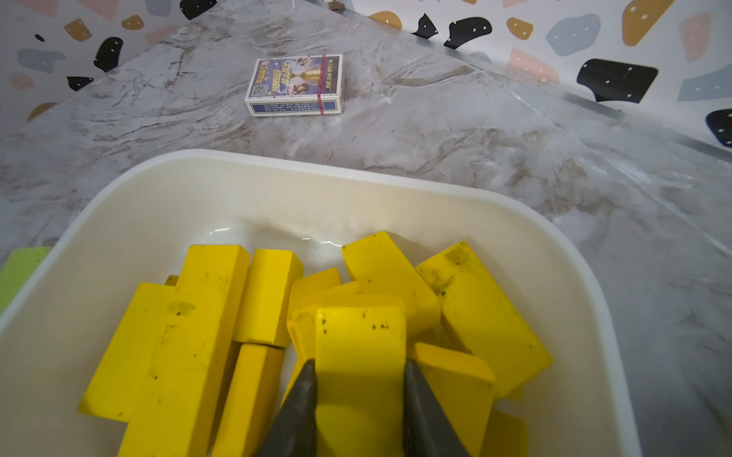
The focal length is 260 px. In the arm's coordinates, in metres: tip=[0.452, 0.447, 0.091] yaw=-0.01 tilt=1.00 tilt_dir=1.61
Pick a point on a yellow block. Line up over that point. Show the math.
Yellow block: pixel (361, 332)
Where the gripper would land: (362, 373)
Gap right in the picture: about 0.002 m
Gap up in the picture: about 0.010 m
Picture right, in the arm's axes = (cos(yaw), sin(yaw)) = (cos(-0.01), sin(-0.01)) = (1.000, -0.010)
Picture up, in the arm's axes = (-sin(yaw), cos(yaw)) = (0.010, 1.000)
Move = gap right * picture right + gap up * picture up = 0.002 * (1.000, -0.010) + 0.010 * (0.010, 1.000) = (0.002, 0.010) m
Target = tip + move = (0.452, 0.447) + (0.002, 0.010) = (0.454, 0.457) m
Distance to move = sqrt(0.002^2 + 0.010^2) = 0.010 m
Lined up to begin with (within 0.02 m)? 0.010 < 0.02, so yes
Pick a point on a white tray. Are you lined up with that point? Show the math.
White tray: pixel (315, 170)
Where the gripper would land: (362, 373)
Gap right in the picture: about -0.025 m
Gap up in the picture: about 0.088 m
Picture right, in the arm's axes = (cos(yaw), sin(yaw)) = (cos(-0.01), sin(-0.01)) = (1.000, -0.010)
Picture up, in the arm's axes = (-sin(yaw), cos(yaw)) = (0.010, 1.000)
Move = gap right * picture right + gap up * picture up = -0.025 * (1.000, -0.010) + 0.088 * (0.010, 1.000) = (-0.024, 0.088) m
Target = tip + move = (0.452, 0.447) + (-0.024, 0.088) = (0.428, 0.535) m
Distance to move = sqrt((-0.024)^2 + 0.088^2) = 0.091 m
Lined up (within 0.02 m)? 0.091 >= 0.02, so no
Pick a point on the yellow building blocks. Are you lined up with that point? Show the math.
Yellow building blocks: pixel (199, 317)
Where the gripper would land: (362, 373)
Gap right in the picture: about -0.077 m
Gap up in the picture: about 0.022 m
Picture right, in the arm's axes = (cos(yaw), sin(yaw)) = (cos(-0.01), sin(-0.01)) = (1.000, -0.010)
Picture up, in the arm's axes = (-sin(yaw), cos(yaw)) = (0.010, 1.000)
Move = gap right * picture right + gap up * picture up = -0.077 * (1.000, -0.010) + 0.022 * (0.010, 1.000) = (-0.077, 0.023) m
Target = tip + move = (0.452, 0.447) + (-0.077, 0.023) = (0.375, 0.470) m
Distance to move = sqrt((-0.077)^2 + 0.023^2) = 0.080 m
Lined up (within 0.02 m)? 0.080 >= 0.02, so no
